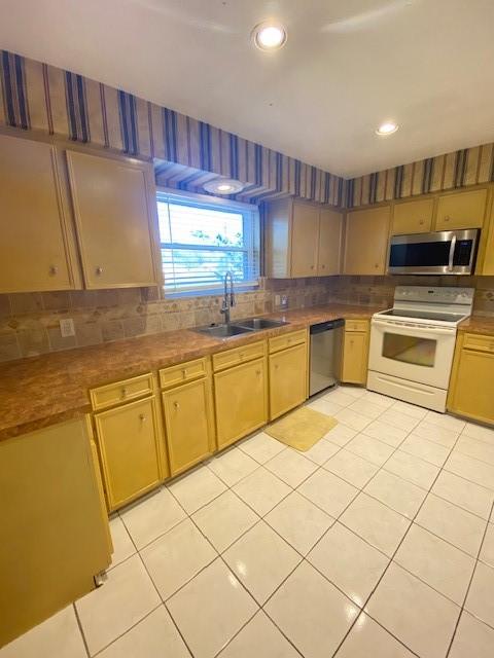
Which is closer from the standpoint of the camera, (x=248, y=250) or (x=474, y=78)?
(x=474, y=78)

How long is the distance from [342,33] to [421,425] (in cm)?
282

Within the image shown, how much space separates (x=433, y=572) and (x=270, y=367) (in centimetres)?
154

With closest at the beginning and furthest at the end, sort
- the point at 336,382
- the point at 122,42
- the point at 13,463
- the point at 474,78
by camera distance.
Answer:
the point at 13,463 → the point at 122,42 → the point at 474,78 → the point at 336,382

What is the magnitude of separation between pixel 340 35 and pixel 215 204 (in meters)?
1.53

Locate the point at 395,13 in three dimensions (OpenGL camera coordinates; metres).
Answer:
(0.62, 1.32, -1.13)

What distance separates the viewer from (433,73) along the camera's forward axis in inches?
58.6

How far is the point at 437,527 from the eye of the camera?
1.54 meters

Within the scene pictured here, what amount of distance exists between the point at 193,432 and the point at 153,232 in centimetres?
140

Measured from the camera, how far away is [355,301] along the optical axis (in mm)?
3826

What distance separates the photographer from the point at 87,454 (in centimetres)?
121

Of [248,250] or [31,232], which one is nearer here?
[31,232]

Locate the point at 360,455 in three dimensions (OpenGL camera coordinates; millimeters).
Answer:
(887, -992, -2119)

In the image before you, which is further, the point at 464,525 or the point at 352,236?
the point at 352,236

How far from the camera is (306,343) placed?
8.95 ft

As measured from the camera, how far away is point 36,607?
117 centimetres

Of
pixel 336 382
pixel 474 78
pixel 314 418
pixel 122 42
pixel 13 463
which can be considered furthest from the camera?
pixel 336 382

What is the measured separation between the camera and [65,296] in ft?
5.88

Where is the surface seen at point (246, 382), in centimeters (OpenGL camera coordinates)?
(0, -44, -221)

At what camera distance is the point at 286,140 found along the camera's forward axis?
2.24 m

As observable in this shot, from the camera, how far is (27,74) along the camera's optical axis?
1333mm

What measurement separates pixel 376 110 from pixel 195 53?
125 cm

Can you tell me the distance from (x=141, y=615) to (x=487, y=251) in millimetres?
3614
